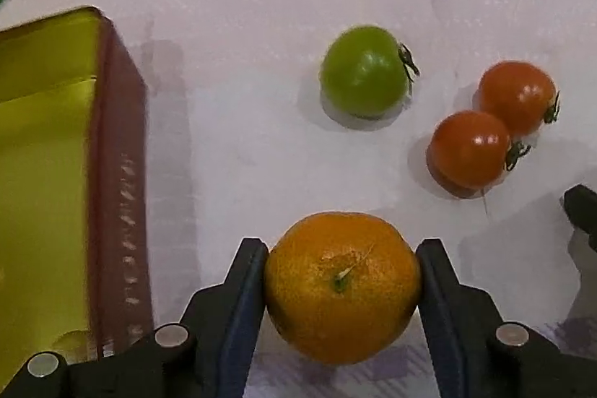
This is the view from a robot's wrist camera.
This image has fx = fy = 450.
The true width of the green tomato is 37 millimetres.
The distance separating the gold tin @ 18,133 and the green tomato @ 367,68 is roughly 181 millimetres.
